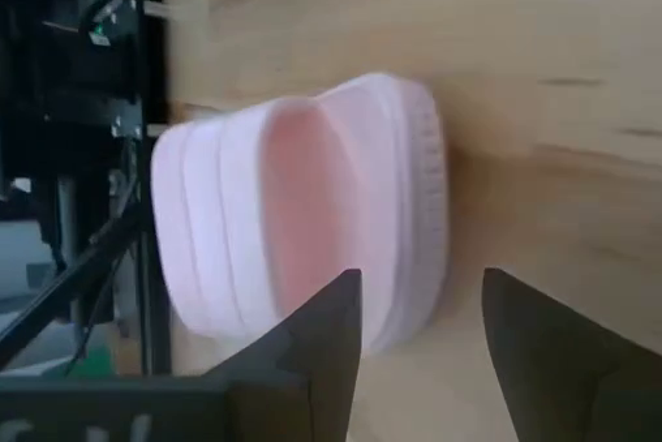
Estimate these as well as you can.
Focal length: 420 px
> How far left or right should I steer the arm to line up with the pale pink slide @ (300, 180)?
My estimate is 1.6 in to the left.
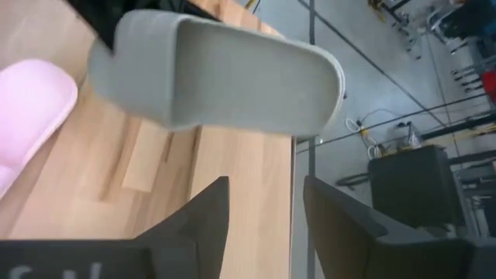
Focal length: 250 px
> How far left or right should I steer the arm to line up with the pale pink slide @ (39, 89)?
My estimate is 10.5 in to the left.
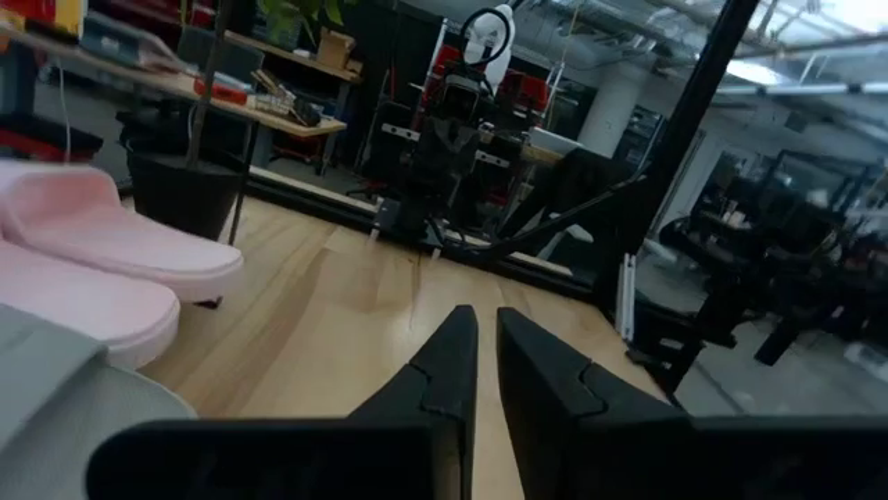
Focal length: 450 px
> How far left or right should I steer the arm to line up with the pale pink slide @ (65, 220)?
My estimate is 11.8 in to the left.
